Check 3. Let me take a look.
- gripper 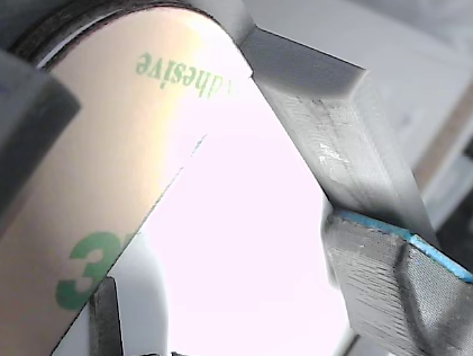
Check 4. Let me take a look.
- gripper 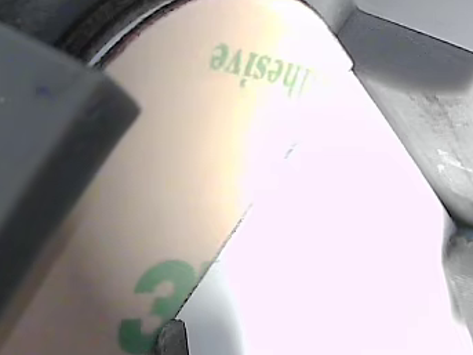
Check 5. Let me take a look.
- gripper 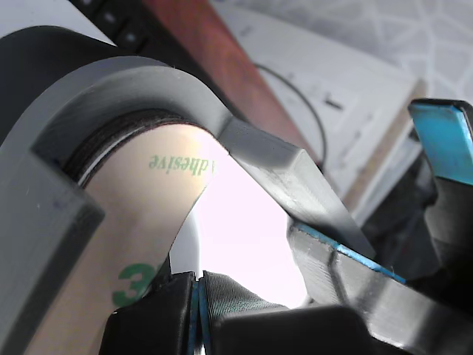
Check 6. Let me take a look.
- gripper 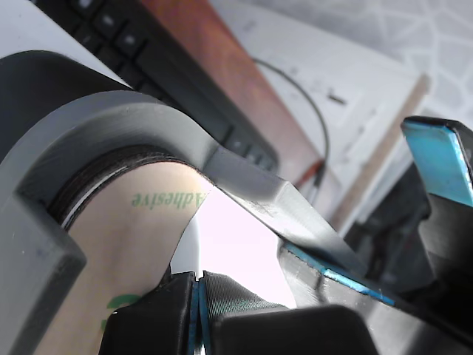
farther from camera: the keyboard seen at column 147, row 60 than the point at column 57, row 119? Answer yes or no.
Yes.

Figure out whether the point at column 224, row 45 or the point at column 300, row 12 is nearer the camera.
The point at column 224, row 45.

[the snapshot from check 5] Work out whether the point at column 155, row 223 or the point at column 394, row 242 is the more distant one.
The point at column 394, row 242.

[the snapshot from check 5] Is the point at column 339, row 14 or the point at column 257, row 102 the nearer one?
The point at column 257, row 102.

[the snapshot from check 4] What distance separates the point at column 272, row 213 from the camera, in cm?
11.6 cm.

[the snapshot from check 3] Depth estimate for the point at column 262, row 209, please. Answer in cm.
13.3 cm.

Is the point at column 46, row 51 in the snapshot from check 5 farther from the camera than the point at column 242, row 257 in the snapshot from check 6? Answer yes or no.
No.

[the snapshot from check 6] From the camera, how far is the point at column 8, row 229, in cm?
8.1 cm.

